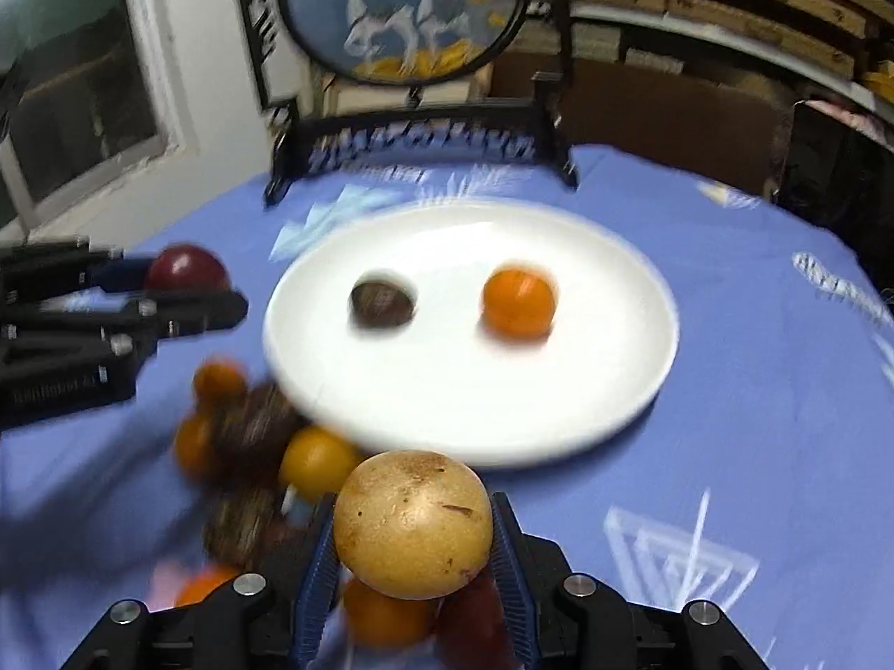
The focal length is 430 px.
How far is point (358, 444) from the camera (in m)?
0.192
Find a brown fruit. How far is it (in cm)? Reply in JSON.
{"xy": [412, 519], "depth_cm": 9.5}
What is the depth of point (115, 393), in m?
0.101
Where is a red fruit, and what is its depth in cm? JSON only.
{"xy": [183, 265], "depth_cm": 14.9}
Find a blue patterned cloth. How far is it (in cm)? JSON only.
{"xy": [776, 485], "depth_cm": 17.1}
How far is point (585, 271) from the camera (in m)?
0.292
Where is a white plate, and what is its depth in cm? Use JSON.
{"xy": [439, 384], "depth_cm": 23.9}
